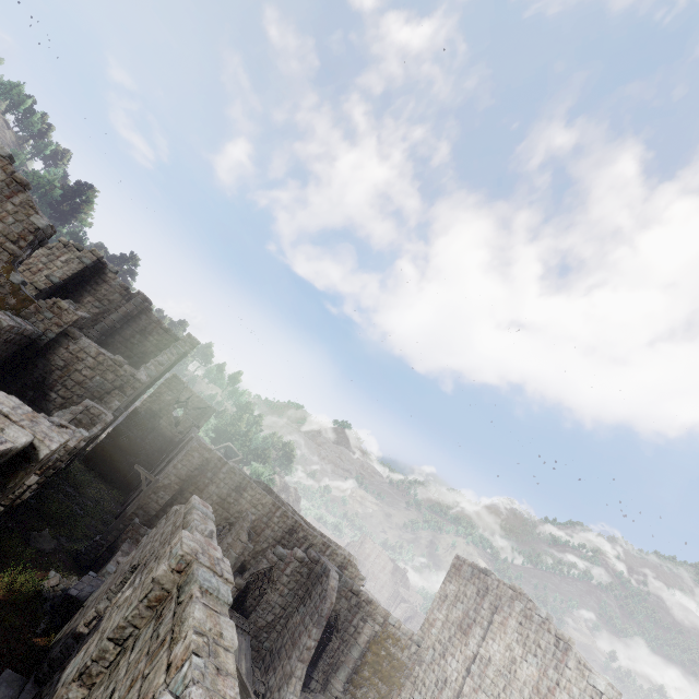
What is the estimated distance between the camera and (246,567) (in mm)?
23484

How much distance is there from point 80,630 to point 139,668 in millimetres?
8071

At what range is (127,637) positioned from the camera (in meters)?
6.11

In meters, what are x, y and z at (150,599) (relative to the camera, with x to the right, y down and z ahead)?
(-3.61, 4.52, 6.32)

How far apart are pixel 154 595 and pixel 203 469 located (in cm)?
1823

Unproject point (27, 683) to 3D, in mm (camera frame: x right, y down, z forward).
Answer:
(-8786, 9114, 9547)

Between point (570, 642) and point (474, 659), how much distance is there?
578cm

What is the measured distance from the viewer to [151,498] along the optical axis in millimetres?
21438

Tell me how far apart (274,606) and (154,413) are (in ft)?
72.6

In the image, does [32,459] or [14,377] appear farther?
[14,377]

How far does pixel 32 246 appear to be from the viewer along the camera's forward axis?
60.5ft

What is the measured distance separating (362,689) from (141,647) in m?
23.2

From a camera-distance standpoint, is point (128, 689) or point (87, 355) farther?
point (87, 355)

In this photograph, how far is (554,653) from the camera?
60.2 feet

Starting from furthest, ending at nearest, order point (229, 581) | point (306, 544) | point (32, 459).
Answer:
point (306, 544) → point (229, 581) → point (32, 459)

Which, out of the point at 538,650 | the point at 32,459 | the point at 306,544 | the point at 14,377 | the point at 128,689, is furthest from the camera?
the point at 306,544

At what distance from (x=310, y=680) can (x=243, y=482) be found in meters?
12.0

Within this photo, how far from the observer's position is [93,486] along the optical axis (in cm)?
2750

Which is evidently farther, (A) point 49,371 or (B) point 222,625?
(A) point 49,371

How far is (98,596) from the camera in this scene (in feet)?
37.6

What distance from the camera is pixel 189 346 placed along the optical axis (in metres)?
29.4

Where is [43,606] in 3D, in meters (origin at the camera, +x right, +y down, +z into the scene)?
(-11.17, 9.38, 12.74)

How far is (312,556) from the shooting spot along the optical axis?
70.6 feet
